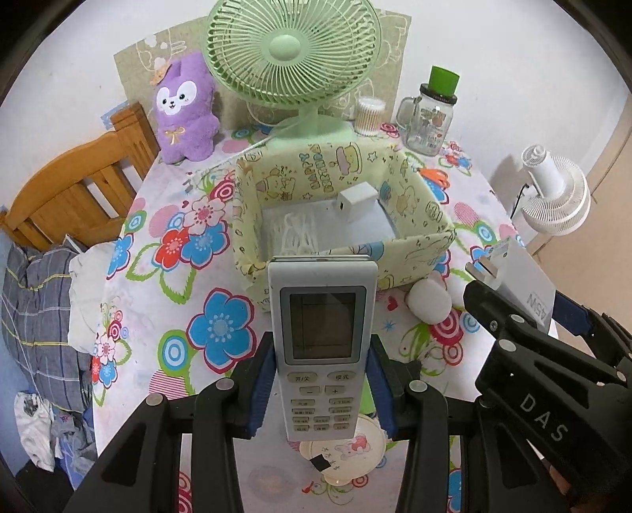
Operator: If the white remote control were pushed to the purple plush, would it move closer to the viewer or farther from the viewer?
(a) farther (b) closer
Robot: (a)
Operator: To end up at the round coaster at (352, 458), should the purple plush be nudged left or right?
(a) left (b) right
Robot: (b)
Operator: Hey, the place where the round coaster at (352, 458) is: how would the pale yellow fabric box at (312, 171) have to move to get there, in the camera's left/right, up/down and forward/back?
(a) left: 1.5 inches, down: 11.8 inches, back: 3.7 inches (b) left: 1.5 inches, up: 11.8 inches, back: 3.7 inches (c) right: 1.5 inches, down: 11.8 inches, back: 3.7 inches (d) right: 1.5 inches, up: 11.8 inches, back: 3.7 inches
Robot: (c)
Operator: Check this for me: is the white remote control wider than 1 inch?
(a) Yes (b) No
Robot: (a)
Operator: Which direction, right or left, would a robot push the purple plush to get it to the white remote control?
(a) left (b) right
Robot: (b)
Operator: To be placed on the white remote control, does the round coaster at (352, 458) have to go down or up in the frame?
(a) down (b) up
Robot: (b)
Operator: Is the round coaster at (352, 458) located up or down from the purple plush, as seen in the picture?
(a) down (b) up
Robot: (a)
